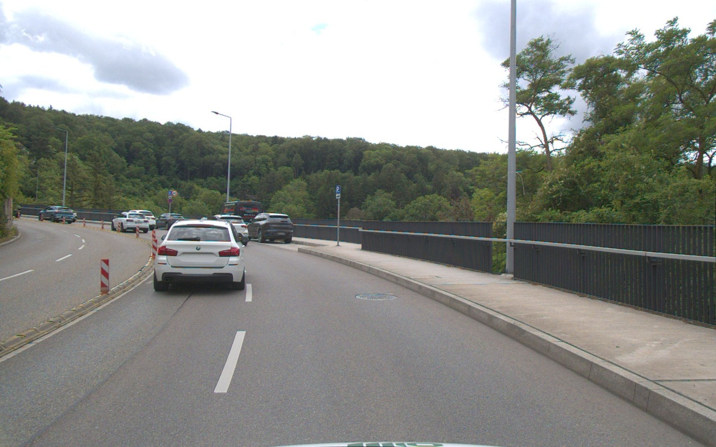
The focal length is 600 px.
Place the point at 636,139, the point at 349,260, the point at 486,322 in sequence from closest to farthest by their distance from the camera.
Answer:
the point at 486,322, the point at 636,139, the point at 349,260

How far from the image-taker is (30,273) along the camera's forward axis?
52.4 ft

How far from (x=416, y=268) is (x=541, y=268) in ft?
14.7

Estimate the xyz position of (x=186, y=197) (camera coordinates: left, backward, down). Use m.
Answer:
(17.62, -59.70, -2.06)

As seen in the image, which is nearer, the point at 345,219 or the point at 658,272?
the point at 658,272

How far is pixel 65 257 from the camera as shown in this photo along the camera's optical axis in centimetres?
2097

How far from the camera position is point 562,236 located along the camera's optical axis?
12348 millimetres

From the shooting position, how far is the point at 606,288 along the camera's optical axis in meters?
10.7

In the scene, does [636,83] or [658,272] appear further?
[636,83]

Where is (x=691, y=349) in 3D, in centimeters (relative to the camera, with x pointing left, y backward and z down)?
(-355, -651, 134)

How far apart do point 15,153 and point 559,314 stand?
29347 mm

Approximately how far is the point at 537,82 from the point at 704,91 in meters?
7.67

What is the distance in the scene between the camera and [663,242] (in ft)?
30.4

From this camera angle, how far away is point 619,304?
9.93 metres

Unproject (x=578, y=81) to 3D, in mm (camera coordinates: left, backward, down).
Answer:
(-9354, -26227, -5761)

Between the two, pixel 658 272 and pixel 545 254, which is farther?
pixel 545 254

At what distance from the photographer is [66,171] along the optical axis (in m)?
73.5

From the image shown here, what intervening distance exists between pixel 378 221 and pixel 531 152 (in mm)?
8094

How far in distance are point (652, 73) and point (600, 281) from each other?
10.2m

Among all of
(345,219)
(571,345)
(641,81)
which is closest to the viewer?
(571,345)

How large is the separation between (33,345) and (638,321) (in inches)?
310

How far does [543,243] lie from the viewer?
12.9 metres

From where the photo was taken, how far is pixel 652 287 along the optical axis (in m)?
9.51
